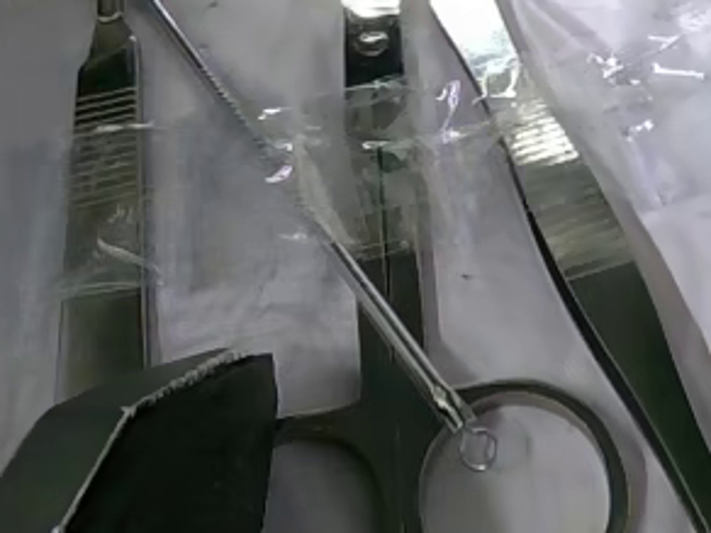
> The spot at pixel x=573, y=402 is it farther from camera than the spot at pixel x=668, y=118? Answer yes or no.
No
> What is the true 3D distance from the spot at pixel x=497, y=436 to the spot at pixel x=573, y=402?
0.009 m
> Any idea how far the spot at pixel x=205, y=37 is from the spot at pixel x=668, y=118?
0.076 m
> Estimate how far from the lens the spot at pixel x=497, y=436 is.
0.108 m
> Is the spot at pixel x=556, y=222 or the spot at pixel x=205, y=37 the nearer one?
The spot at pixel x=556, y=222
> Estimate the camera's range to the spot at pixel x=653, y=191.
0.128 m
> Tell me the distance from the camera to the spot at pixel x=371, y=208.
0.135 m
